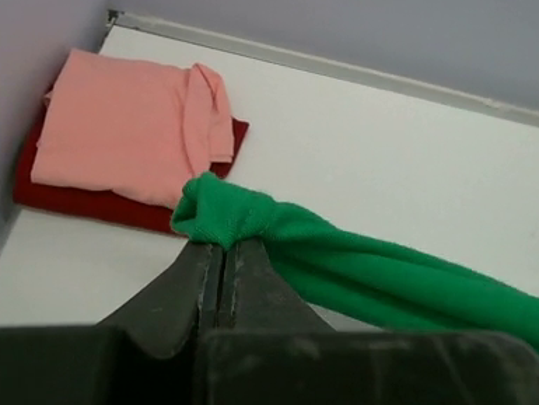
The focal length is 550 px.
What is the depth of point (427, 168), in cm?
75.6
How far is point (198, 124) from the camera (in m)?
0.69
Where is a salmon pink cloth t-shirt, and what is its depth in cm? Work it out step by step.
Pixel: (133, 128)
Endpoints: (48, 111), (232, 145)
Size in pixels = sqrt((232 - 48)^2 + (145 - 111)^2) = 187 px
Actual size: about 22.8 cm
Distance = focal length * actual size / size in pixels = 550 * 22.8 / 187 = 67.1 cm
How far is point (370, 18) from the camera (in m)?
0.78
